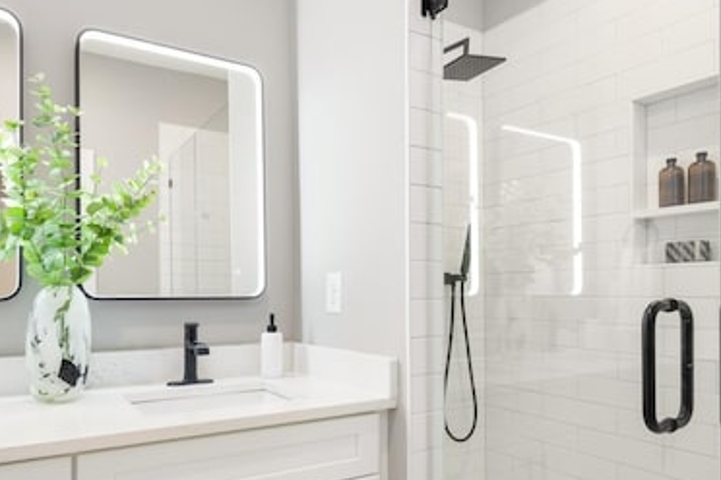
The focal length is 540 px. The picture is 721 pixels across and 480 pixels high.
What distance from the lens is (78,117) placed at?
64.6 inches

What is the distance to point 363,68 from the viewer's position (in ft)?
5.66

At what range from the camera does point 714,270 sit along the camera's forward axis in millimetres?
1351

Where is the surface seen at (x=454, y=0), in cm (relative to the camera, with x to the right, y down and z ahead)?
(25, -66, 161)

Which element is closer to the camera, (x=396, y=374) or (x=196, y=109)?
(x=396, y=374)

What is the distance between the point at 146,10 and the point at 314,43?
57 cm

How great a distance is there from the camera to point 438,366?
155 centimetres

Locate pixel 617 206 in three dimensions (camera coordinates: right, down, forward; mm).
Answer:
(658, -81, 1510)

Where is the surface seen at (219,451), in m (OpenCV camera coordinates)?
(-0.33, 0.50, 1.21)

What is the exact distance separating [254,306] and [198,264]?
10.1 inches

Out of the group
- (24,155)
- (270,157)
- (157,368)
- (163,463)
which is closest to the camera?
(163,463)

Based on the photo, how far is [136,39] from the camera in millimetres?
1754

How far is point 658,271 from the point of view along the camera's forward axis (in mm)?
1428

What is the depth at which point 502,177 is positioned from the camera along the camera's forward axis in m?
1.59

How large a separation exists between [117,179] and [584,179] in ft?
4.50

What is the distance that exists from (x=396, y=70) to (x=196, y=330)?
3.25 ft

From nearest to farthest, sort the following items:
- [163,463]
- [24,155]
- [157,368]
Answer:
[163,463] < [24,155] < [157,368]

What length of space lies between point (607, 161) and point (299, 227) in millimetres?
1000

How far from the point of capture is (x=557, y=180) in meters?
1.56

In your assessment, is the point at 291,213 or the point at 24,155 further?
the point at 291,213

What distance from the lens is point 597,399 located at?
60.6 inches

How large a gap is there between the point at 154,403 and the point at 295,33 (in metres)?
1.41
